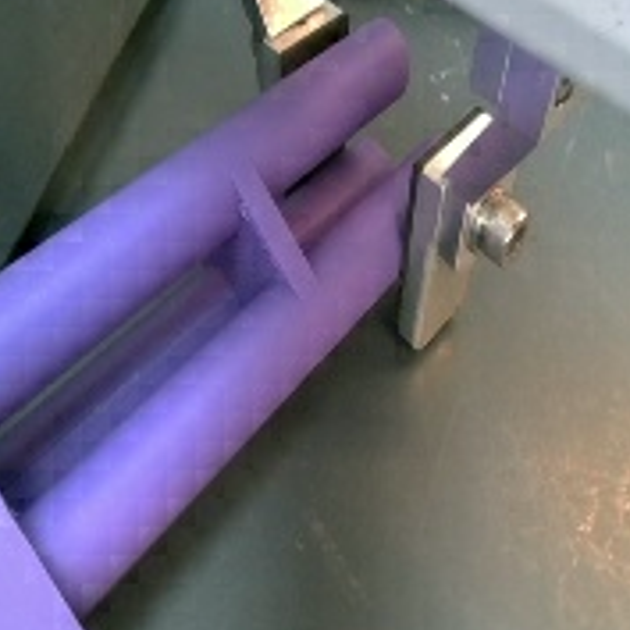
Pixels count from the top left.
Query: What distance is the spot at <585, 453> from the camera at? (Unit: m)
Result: 0.128 meters
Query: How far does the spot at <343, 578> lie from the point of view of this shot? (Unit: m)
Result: 0.113 meters
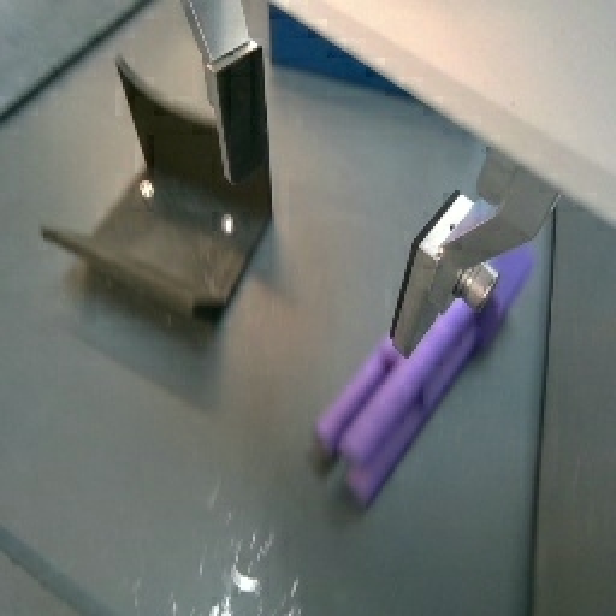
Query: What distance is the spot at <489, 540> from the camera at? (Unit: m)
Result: 0.195 meters
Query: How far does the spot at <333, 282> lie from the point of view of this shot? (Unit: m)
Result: 0.273 meters
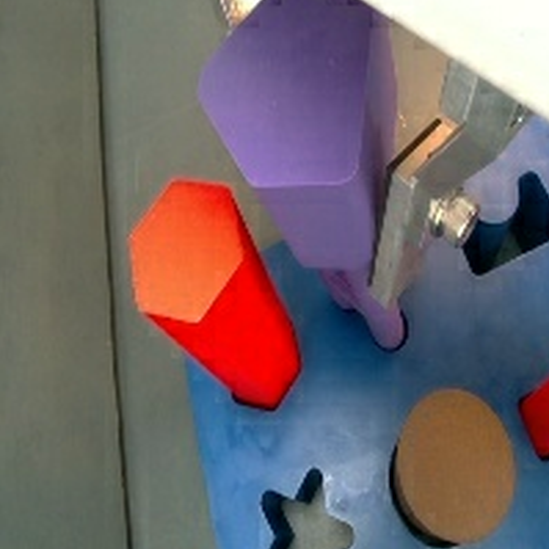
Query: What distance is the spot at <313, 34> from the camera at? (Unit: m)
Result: 0.132 meters
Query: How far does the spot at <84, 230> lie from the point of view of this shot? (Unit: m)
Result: 0.325 meters
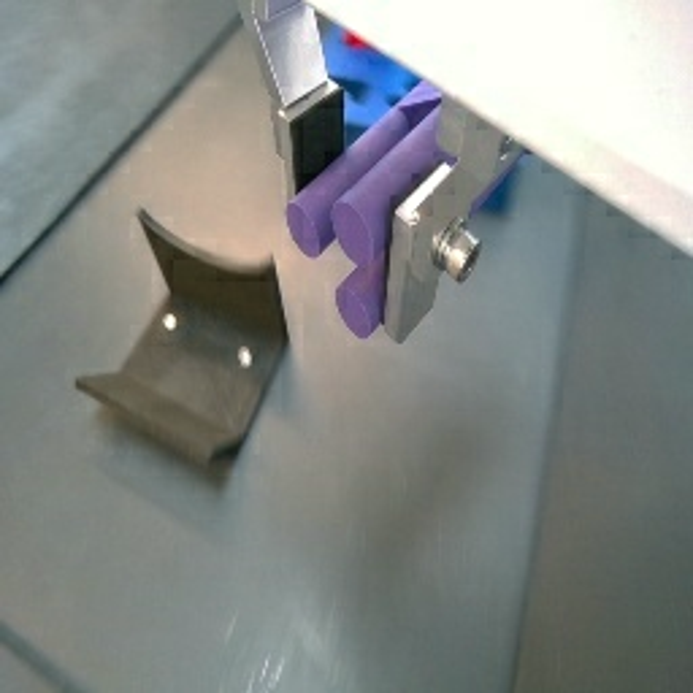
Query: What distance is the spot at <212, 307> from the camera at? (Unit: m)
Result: 0.362 meters
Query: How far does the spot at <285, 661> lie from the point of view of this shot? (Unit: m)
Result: 0.249 meters
